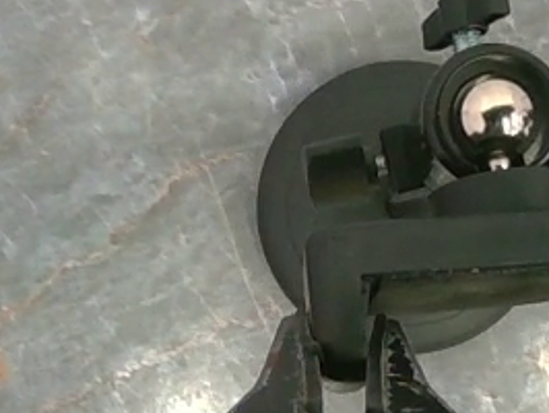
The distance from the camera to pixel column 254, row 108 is 13 inches.
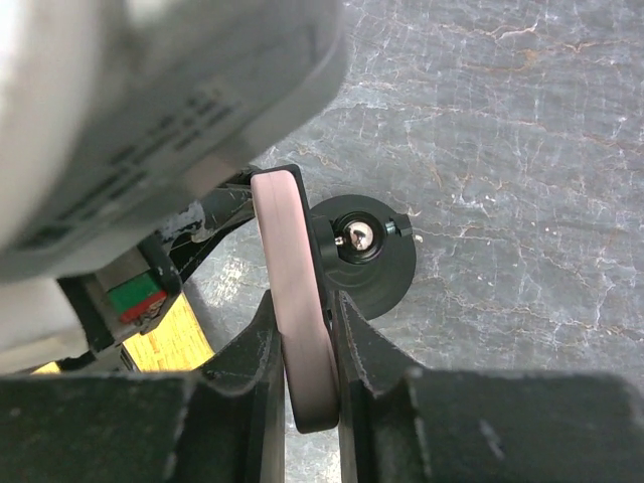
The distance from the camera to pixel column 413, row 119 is 15 inches.
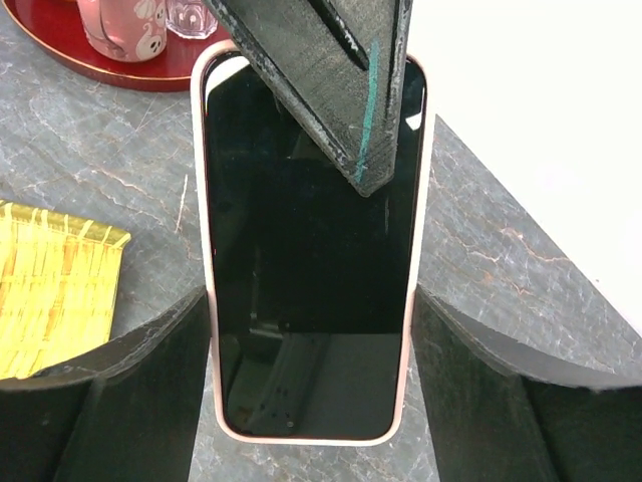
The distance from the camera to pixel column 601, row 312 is 19 inches.
